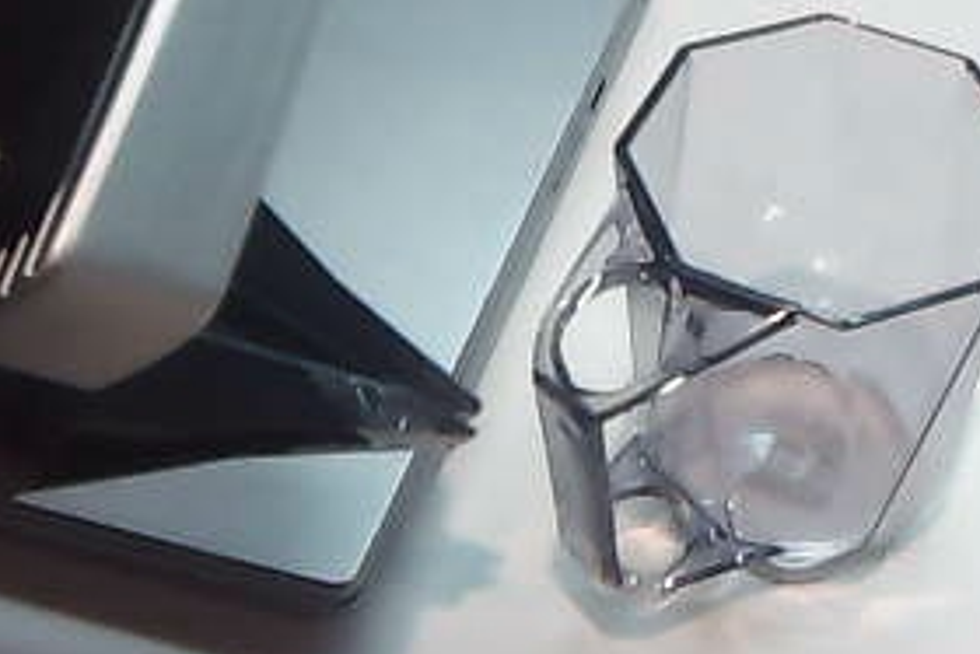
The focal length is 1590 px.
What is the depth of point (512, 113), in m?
0.416
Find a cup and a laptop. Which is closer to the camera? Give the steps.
Cup: pixel (827, 180), depth ≈ 34.8 cm
Laptop: pixel (477, 15), depth ≈ 44.1 cm
Compare the depths: 34.8 < 44.1
Closer to the camera: cup
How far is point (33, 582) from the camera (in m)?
0.339
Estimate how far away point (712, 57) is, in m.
0.316
